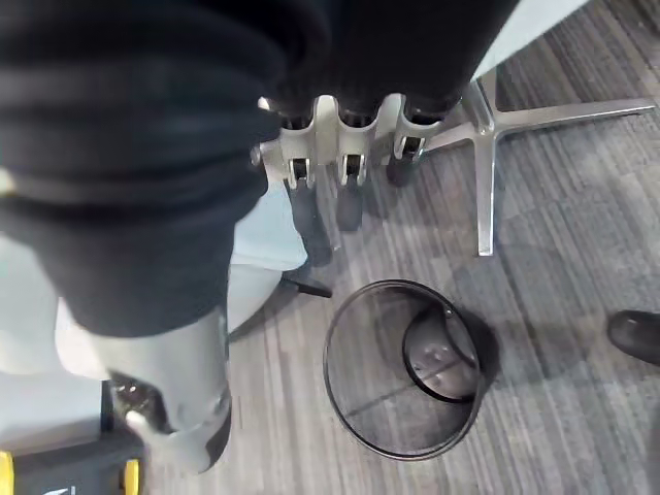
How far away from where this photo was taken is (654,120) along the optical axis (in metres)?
0.47

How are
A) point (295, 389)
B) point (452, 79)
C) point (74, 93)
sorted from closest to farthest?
1. point (74, 93)
2. point (452, 79)
3. point (295, 389)

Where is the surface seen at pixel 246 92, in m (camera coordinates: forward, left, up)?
(0.047, 0.011, 0.025)

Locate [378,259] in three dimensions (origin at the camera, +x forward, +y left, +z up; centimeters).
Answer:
(75.7, -14.1, 0.1)

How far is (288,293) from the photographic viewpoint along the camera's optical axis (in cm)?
93.2

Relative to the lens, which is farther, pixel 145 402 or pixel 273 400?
pixel 273 400

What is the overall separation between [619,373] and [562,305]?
0.12 m

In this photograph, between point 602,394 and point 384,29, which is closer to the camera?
point 384,29

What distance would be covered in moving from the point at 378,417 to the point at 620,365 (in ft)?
1.43

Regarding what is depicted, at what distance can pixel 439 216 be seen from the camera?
2.193 feet

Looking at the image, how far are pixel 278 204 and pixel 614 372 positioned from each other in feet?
2.16

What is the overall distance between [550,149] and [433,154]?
21.8 centimetres

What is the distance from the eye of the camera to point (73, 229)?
0.04 meters

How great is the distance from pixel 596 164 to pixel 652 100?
119 millimetres

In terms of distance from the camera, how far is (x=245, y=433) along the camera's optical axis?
3.091 feet

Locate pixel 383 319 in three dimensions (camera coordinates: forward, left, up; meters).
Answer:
(0.713, -0.142, -0.136)

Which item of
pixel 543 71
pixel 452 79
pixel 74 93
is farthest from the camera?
pixel 543 71

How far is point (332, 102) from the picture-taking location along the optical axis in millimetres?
105

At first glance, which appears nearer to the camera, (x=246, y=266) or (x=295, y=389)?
(x=246, y=266)

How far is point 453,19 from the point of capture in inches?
1.92

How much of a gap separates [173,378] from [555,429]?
62.9cm

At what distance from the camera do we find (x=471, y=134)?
59.2 centimetres

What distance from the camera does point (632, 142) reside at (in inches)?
19.18
